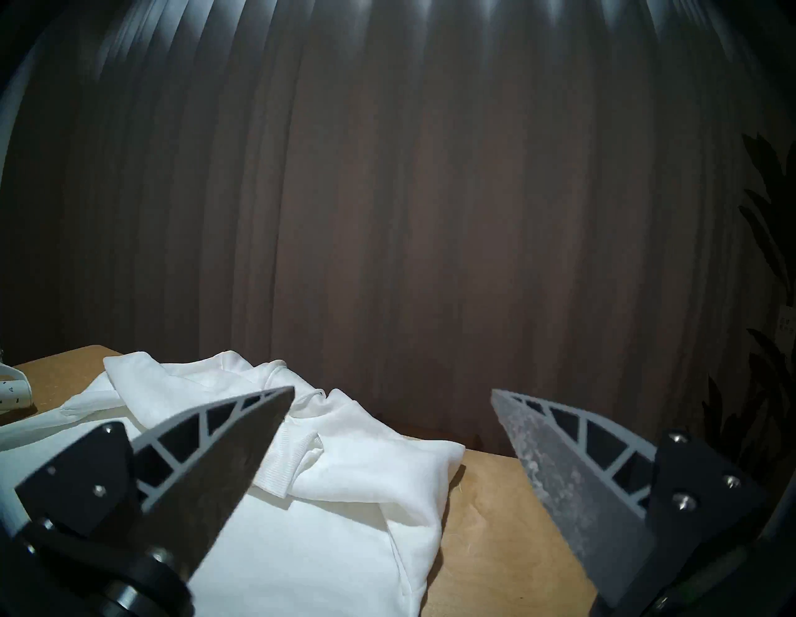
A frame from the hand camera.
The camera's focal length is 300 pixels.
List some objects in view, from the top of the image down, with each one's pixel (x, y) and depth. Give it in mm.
dark brown curtain: [420, 209], 969 mm
white sweatshirt: [341, 514], 288 mm

